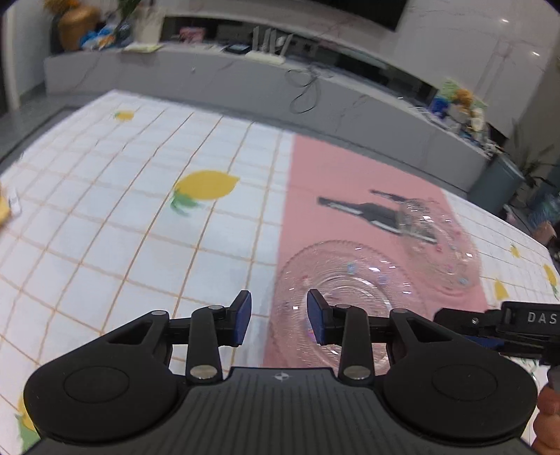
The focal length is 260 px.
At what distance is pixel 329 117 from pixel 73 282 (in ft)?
4.236

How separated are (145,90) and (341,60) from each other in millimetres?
1107

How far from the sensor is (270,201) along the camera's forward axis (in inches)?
10.58

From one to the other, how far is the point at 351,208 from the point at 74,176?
0.326 m

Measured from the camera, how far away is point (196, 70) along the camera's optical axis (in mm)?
1075

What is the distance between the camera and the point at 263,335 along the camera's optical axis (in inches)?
6.93

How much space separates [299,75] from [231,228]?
3.657 feet

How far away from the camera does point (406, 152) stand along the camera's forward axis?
1278mm

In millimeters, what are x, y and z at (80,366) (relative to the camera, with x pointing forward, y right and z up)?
(49, -55, -36)

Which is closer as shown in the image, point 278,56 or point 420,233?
point 420,233

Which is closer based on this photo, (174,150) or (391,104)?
(174,150)

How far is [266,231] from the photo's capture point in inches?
9.46

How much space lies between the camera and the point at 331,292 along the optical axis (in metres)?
0.213

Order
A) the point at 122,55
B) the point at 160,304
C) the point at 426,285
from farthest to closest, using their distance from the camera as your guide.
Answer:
the point at 122,55
the point at 426,285
the point at 160,304

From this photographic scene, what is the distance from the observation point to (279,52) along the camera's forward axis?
1.133 m

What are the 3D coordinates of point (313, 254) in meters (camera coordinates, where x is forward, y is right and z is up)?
(0.236, 0.030, -0.018)

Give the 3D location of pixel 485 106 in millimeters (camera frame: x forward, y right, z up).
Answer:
(1127, 1306, 813)

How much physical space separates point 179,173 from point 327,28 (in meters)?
1.341

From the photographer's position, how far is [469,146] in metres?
1.156

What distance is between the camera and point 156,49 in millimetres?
988

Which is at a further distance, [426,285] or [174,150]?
[174,150]

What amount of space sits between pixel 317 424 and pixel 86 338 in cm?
17.5

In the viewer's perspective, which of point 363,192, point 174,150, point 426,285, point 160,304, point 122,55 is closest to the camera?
point 160,304
